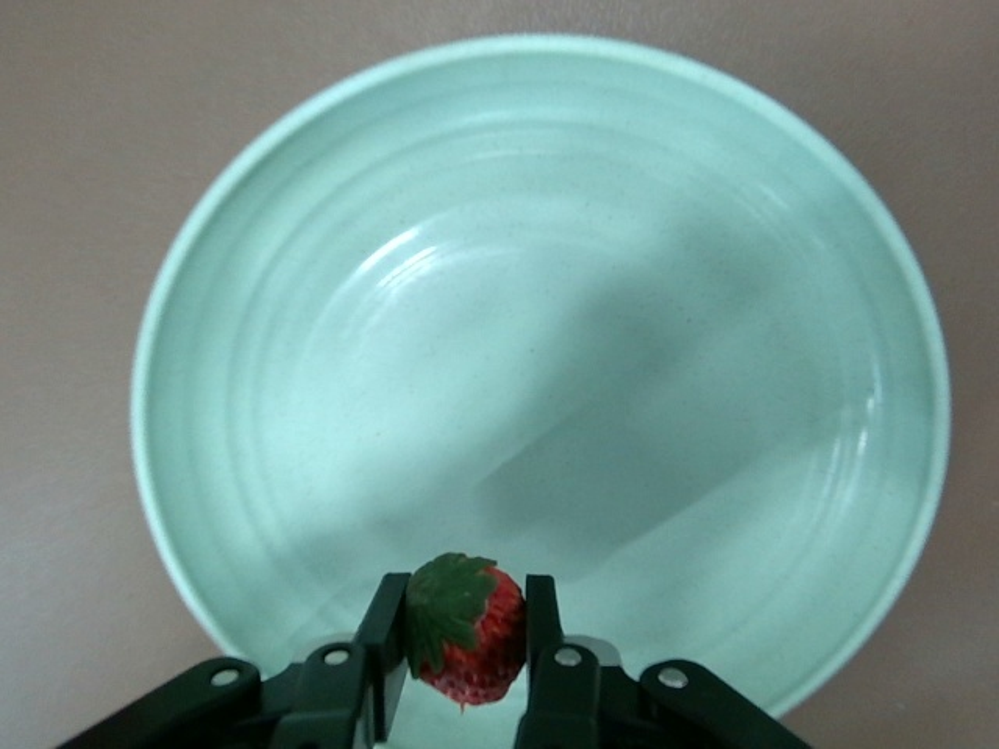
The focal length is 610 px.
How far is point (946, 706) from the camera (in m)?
0.190
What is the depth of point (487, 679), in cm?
12.5
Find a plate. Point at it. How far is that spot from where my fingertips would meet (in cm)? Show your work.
Where the fingertips would meet: pixel (466, 610), depth ~ 16.4 cm
Plate: pixel (312, 236), depth ~ 14.6 cm
Ahead = object depth - fingertip depth = 14.6 - 16.4 = -1.8 cm
Right of the fingertips ~ -3.6 cm
Down from the fingertips ~ -9.7 cm
Straight-line distance = sqrt(ahead**2 + right**2 + down**2) = sqrt((-1.8)**2 + (-3.6)**2 + (-9.7)**2) = 10.5 cm
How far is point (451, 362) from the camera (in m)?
0.162
